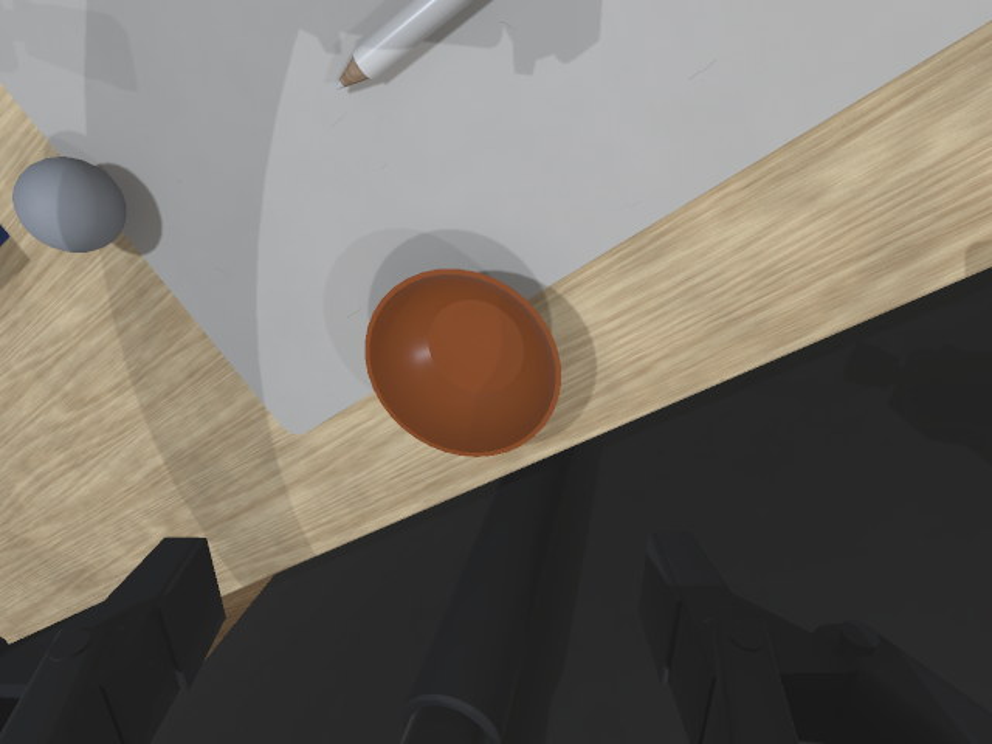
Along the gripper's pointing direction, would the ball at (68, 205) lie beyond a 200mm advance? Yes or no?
yes
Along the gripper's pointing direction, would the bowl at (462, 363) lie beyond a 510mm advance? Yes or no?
no
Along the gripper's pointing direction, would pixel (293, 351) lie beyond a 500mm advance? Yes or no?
no
